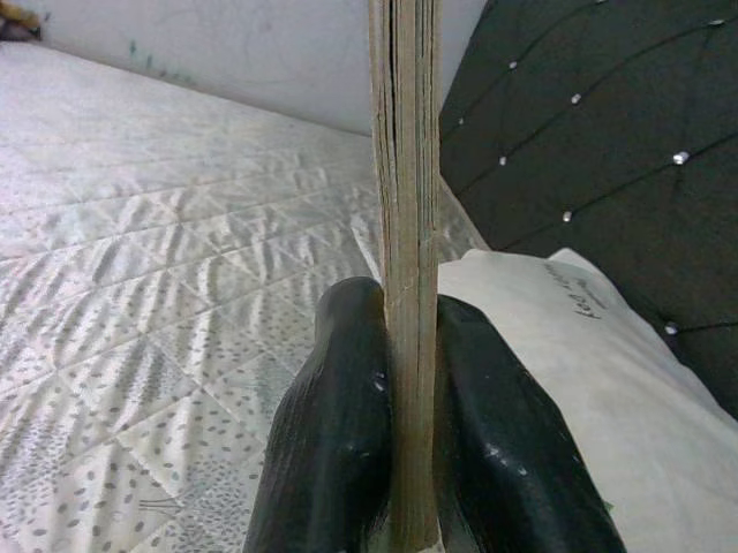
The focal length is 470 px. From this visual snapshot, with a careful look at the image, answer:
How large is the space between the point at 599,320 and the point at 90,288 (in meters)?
0.645

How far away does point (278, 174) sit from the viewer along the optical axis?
1020 mm

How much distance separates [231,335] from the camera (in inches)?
23.77

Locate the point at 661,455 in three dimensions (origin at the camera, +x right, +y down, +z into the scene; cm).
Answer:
(26.9, 16.8, 43.6)

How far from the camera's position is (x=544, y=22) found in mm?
1002

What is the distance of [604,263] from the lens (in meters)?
0.768

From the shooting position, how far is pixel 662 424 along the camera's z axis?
464 millimetres

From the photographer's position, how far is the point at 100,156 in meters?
0.842

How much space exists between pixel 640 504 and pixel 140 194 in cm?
80.7

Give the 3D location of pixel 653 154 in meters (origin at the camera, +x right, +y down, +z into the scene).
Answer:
(0.427, -0.185, 0.712)

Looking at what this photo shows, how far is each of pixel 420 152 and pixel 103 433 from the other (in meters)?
0.490

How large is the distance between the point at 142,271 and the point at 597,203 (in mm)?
729

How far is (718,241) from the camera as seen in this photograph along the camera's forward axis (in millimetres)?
604

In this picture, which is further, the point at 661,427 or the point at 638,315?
the point at 638,315

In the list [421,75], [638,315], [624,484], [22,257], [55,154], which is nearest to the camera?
[421,75]

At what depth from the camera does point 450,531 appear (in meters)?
0.069

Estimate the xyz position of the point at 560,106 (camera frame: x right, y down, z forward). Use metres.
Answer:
(0.367, -0.332, 0.915)

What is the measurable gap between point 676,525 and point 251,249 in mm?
642

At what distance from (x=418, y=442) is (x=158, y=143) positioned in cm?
102.4

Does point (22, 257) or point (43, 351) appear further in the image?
point (22, 257)

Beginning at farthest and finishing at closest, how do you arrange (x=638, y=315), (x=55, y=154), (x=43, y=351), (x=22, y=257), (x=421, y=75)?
(x=55, y=154) > (x=638, y=315) > (x=22, y=257) > (x=43, y=351) > (x=421, y=75)

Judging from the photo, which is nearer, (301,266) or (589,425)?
(589,425)

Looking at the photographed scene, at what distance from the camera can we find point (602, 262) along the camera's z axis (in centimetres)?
77.1
